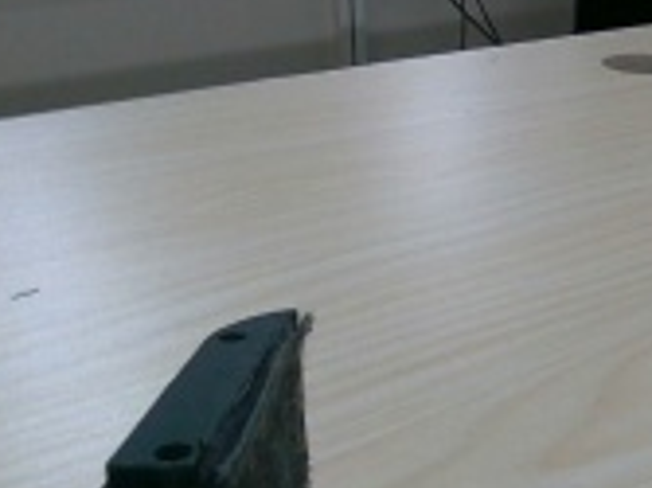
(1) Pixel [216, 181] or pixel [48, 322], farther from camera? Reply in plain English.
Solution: That's pixel [216, 181].
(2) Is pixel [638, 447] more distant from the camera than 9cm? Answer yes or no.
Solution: Yes
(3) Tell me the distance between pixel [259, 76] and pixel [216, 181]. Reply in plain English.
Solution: About 134.0cm apart.
